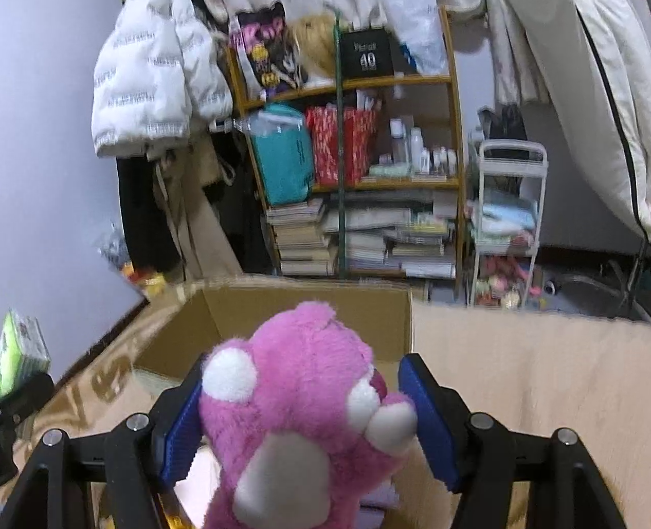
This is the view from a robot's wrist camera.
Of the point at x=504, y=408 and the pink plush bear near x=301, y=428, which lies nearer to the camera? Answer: The pink plush bear near x=301, y=428 sits closer.
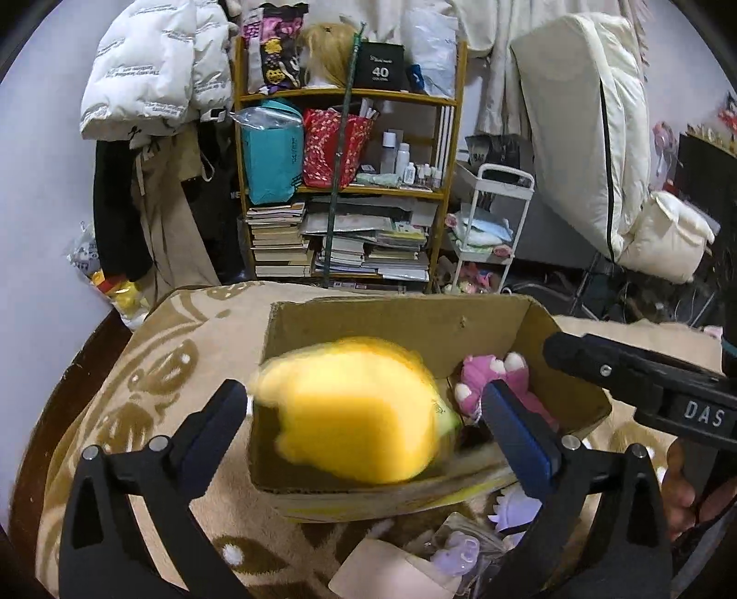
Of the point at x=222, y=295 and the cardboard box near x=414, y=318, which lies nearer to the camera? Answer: The cardboard box near x=414, y=318 sits closer.
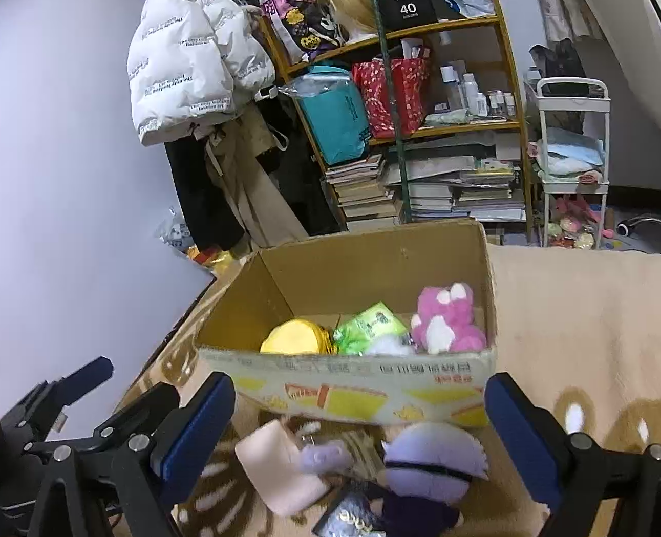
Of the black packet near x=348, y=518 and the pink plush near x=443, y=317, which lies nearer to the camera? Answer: The black packet sits closer.
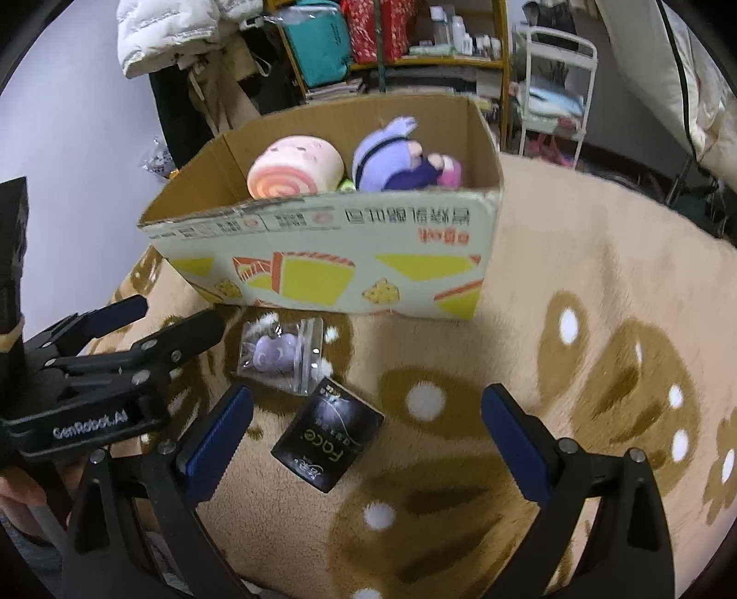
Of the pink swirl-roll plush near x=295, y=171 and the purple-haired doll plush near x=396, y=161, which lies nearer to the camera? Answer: The purple-haired doll plush sits closer.
